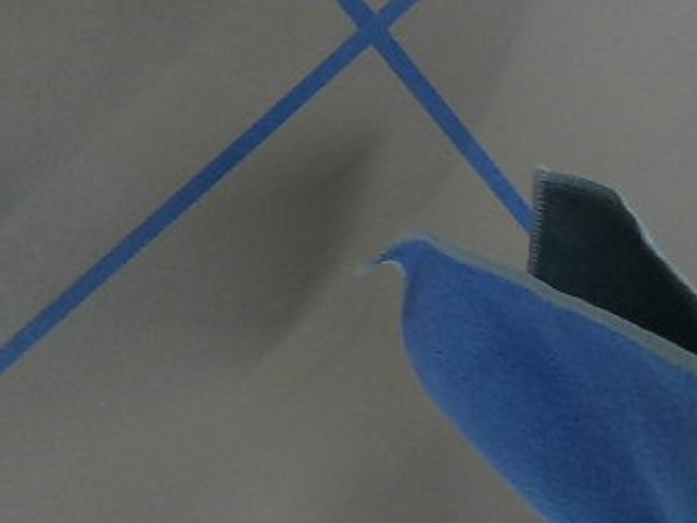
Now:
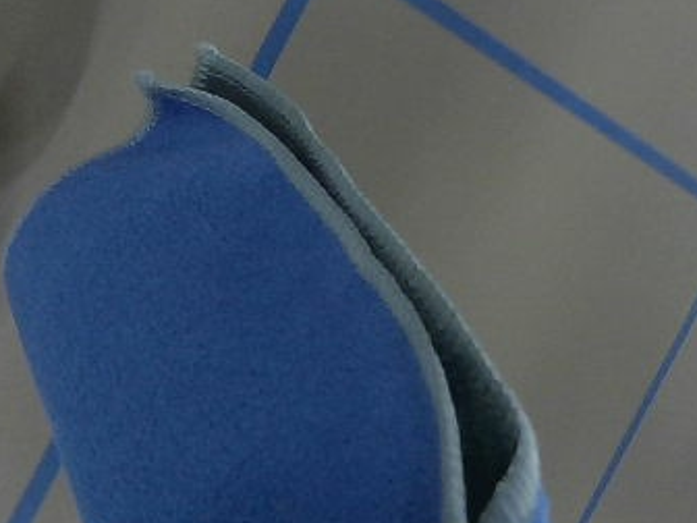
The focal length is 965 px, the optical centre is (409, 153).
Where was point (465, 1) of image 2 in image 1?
[474, 123]
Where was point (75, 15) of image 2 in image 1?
[125, 23]
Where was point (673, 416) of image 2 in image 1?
out of view
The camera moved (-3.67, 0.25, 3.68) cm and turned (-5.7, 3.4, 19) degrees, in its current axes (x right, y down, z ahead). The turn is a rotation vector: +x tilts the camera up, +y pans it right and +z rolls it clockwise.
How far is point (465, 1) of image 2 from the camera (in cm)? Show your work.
In image 1: (474, 123)
Lens distortion: small
Corrected for the turn = (474, 123) rotated by (5.7, -3.4, -19) degrees = (389, 18)
Disparity in x = 389 - 465 = -76 px
Pixels from centre = 389 - 409 = -20 px
Depth = (focal length * move right - pixels from centre * move ahead) / disparity = (965 * (-3.67) - (-20) * 3.68) / (-76) = (-3541.55 - (-73.6)) / (-76) = -3467.95 / (-76) = 45.6 cm
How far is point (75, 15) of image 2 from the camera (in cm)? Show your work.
In image 1: (125, 23)
Lens distortion: small
Corrected for the turn = (125, 23) rotated by (5.7, -3.4, -19) degrees = (14, 35)
Disparity in x = 14 - 75 = -61 px
Pixels from centre = 14 - 409 = -395 px
Depth = (focal length * move right - pixels from centre * move ahead) / disparity = (965 * (-3.67) - (-395) * 3.68) / (-61) = (-3541.55 - (-1453.6)) / (-61) = -2087.95 / (-61) = 34.2 cm
